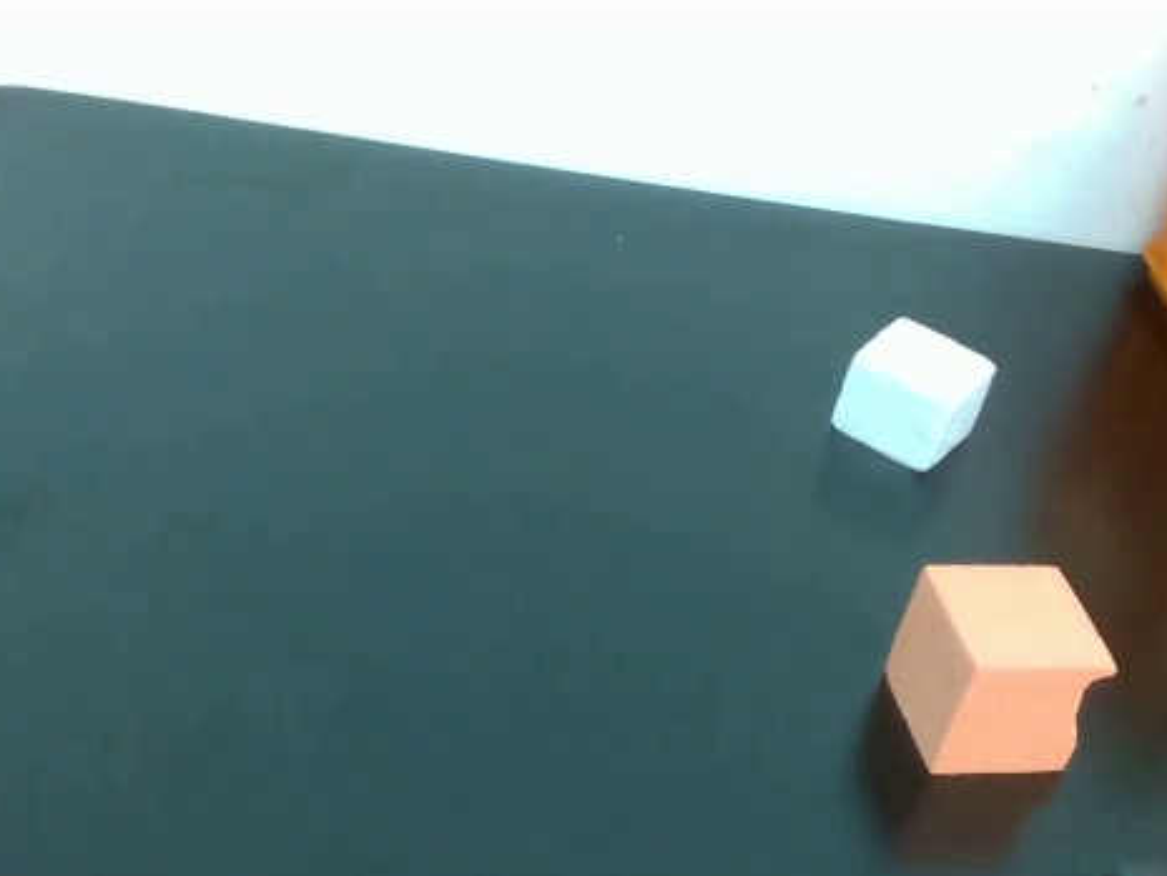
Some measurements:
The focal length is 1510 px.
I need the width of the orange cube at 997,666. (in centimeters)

5.9 centimeters

